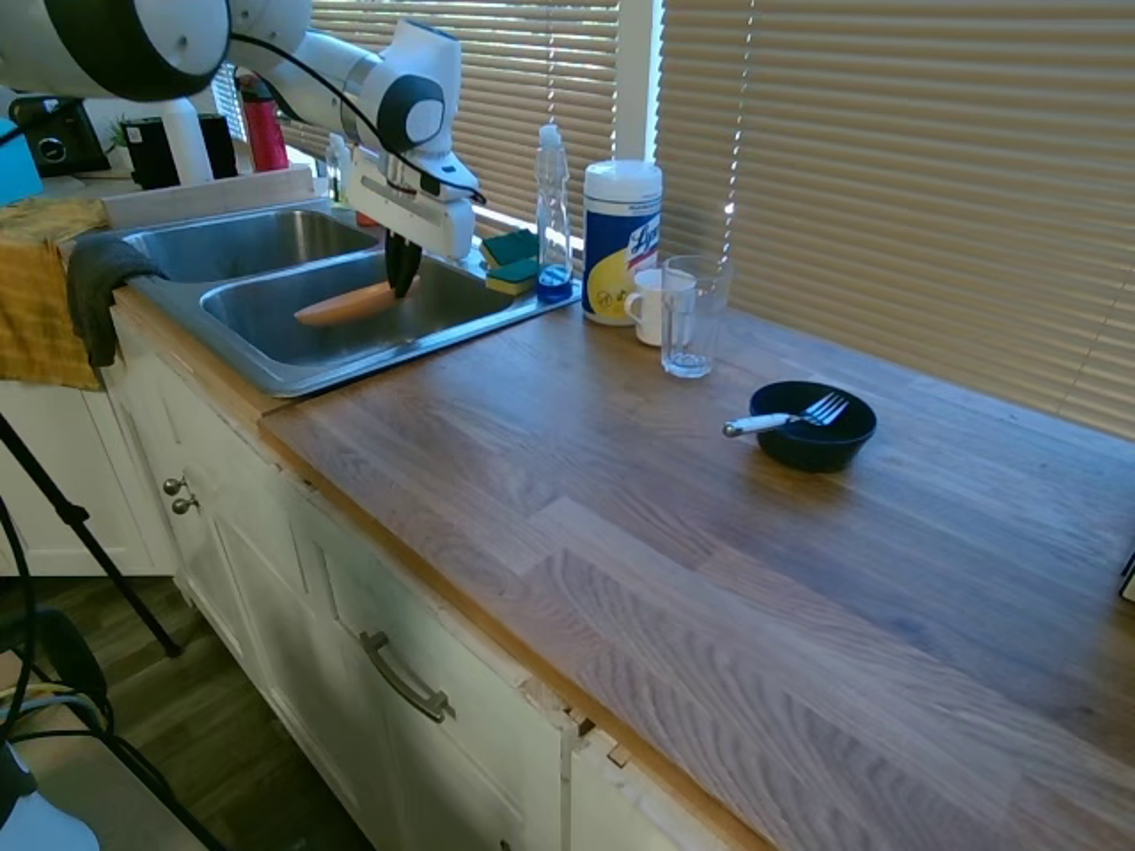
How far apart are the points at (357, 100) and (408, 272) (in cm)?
26.7
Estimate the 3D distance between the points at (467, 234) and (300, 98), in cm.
23.7
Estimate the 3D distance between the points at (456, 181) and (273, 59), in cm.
31.4
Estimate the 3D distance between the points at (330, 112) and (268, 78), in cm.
6.5
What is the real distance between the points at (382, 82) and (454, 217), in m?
0.18
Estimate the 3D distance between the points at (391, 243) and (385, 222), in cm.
3.0
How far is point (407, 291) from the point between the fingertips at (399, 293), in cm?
1.2
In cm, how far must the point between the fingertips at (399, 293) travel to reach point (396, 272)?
3.8
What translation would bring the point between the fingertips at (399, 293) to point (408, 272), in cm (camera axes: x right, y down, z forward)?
2.0, -2.3, -3.3
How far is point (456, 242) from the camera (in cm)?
87.5
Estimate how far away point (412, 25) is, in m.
0.77
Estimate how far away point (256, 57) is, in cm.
54.5
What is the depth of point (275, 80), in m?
0.72
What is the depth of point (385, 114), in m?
0.72
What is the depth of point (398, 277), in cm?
96.7
